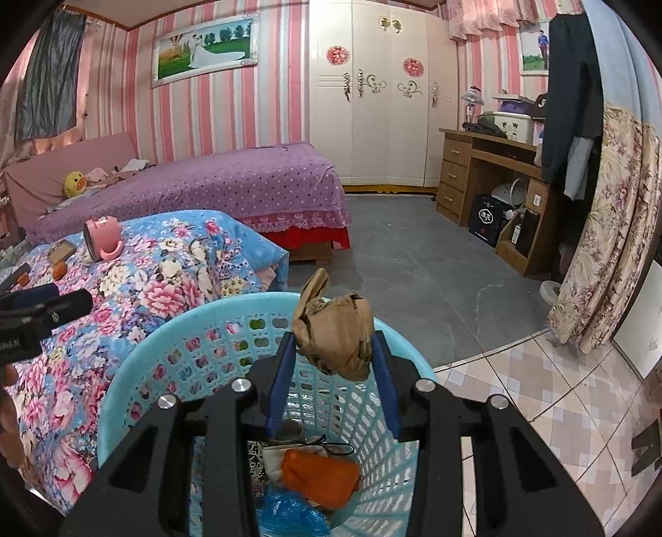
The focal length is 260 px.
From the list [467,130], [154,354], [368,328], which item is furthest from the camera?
[467,130]

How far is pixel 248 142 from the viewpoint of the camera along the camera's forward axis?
2524 mm

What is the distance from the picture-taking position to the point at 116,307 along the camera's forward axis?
0.700 feet

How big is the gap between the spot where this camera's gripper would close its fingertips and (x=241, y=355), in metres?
0.162

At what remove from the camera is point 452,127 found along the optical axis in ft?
7.108

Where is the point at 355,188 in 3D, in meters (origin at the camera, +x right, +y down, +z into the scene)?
(0.230, -0.810, 2.401)

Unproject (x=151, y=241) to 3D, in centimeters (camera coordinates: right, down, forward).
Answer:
(-29.9, -4.9, 34.5)

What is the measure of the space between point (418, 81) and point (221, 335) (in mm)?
2729

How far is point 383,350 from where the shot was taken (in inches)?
3.88

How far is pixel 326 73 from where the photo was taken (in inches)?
70.01

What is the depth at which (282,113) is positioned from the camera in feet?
7.944

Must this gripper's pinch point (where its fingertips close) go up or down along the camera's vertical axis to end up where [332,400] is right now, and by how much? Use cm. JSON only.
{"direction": "down", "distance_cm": 11.5}

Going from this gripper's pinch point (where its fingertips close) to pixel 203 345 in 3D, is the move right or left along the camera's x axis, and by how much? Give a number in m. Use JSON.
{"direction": "left", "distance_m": 0.125}

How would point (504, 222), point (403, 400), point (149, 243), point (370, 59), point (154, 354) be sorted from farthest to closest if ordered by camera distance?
1. point (370, 59)
2. point (504, 222)
3. point (149, 243)
4. point (154, 354)
5. point (403, 400)

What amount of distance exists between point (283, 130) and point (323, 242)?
2065 mm

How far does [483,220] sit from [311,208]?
1252 mm

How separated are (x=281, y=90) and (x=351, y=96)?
35.83 inches

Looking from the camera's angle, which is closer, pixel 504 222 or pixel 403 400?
pixel 403 400

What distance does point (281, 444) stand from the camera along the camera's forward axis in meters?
0.269

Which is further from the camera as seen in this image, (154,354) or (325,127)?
(325,127)

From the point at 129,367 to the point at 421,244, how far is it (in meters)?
1.539

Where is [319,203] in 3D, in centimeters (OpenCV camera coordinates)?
(-5.1, -27.8, 101.4)

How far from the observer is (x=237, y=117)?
2.340 metres

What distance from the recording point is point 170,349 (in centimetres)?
18.9

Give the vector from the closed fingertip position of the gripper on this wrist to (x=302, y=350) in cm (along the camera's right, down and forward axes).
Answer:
(-1.5, 0.0, -1.6)

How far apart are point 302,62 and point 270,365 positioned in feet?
10.256

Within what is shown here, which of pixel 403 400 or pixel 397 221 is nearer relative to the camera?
pixel 403 400
